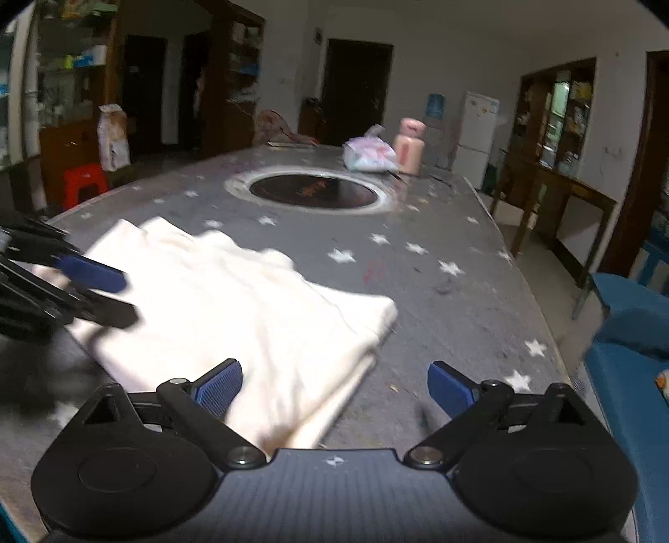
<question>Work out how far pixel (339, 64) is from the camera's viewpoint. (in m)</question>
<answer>3.89 m</answer>
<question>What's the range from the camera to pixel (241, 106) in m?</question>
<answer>3.43 m</answer>
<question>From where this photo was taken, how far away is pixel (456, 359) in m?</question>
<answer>0.21 m</answer>
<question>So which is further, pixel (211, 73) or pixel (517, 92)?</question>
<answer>pixel (517, 92)</answer>
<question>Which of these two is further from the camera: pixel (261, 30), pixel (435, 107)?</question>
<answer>pixel (435, 107)</answer>
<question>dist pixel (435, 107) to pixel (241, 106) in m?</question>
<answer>2.80 m</answer>
